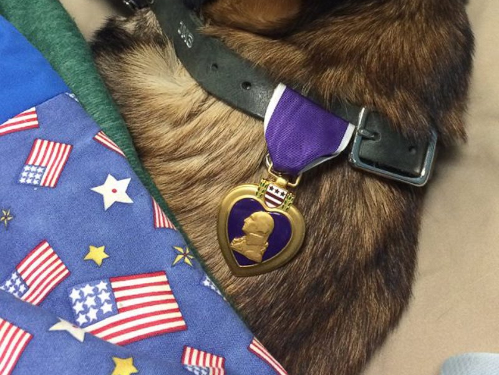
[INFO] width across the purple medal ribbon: 33 mm
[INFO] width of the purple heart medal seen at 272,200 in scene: 30 mm
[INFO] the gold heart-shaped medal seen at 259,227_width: 36 mm
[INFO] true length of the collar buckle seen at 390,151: 35 mm
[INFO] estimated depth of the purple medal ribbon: 350 mm
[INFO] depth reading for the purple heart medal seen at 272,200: 359 mm
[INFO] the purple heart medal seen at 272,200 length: 76 mm
